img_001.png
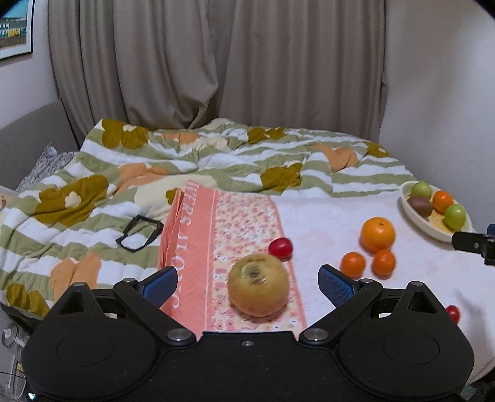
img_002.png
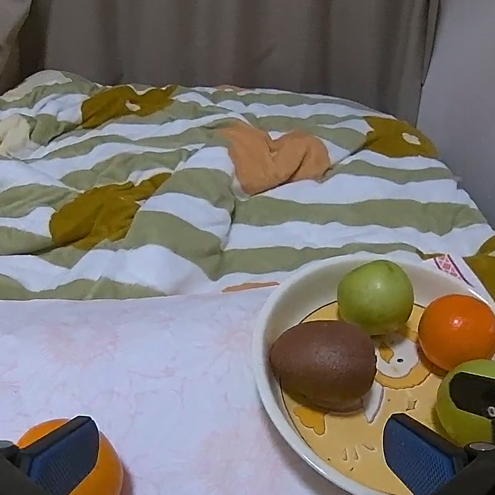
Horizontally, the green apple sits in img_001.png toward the right.
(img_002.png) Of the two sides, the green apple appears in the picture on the right.
